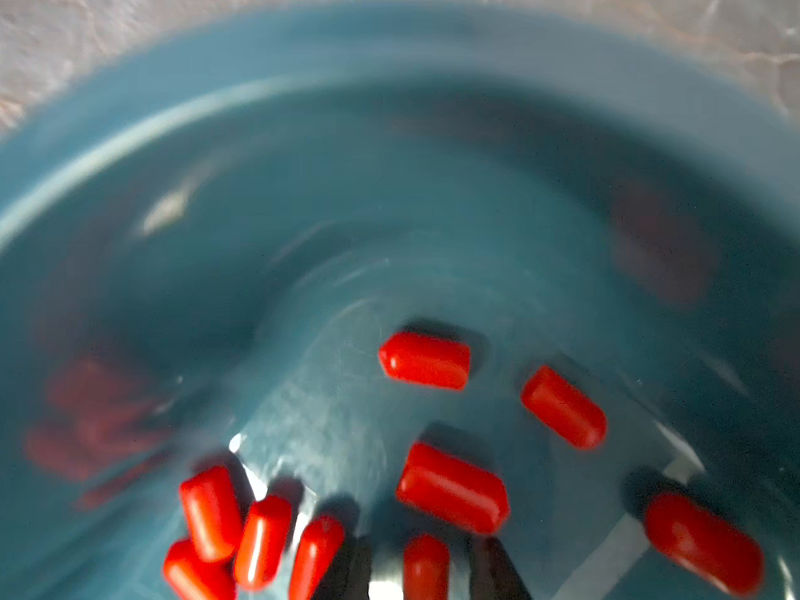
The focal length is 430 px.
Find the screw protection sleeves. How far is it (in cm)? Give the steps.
Location: (454, 487)
Endpoints: (403, 468), (508, 514)
Size in the image = √((508 - 403)² + (514 - 468)²) = 115 px
Real size ≈ 2.4 cm
Depth = focal length × real size / size in the image = 430 × 2.4 / 115 = 9.0 cm
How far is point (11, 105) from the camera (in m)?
0.094
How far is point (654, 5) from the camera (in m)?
0.086
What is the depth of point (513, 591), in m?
0.077
